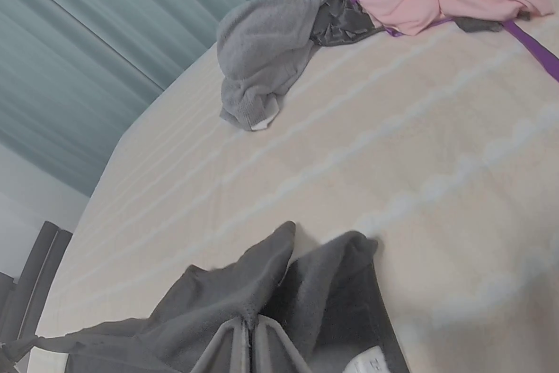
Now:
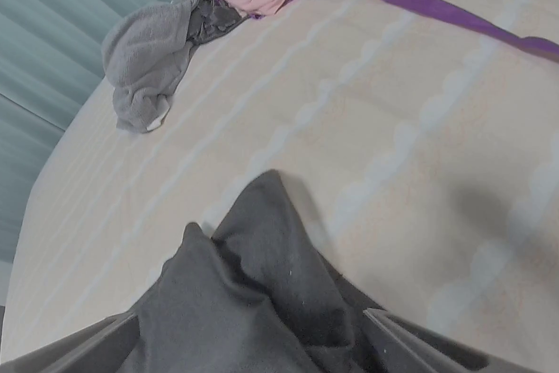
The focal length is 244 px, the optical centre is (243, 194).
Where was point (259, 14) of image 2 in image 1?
[397, 31]
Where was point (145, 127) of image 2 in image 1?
[250, 126]
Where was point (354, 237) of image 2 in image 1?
[441, 350]
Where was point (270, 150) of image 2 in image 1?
[386, 214]
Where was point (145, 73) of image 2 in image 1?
[259, 68]
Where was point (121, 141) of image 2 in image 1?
[220, 129]
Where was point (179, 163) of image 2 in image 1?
[280, 183]
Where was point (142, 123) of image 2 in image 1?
[248, 121]
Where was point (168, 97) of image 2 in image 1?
[279, 98]
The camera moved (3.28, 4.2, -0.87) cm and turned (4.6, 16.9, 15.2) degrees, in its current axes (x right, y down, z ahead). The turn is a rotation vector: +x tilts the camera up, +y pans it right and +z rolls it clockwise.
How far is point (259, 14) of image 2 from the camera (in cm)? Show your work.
Same point in image 1: (397, 31)
Lens distortion: too large to triangulate
Estimated depth ≈ 30.4 cm
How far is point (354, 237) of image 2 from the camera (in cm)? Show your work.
Same point in image 1: (441, 350)
Lens distortion: too large to triangulate
Estimated depth ≈ 12.8 cm
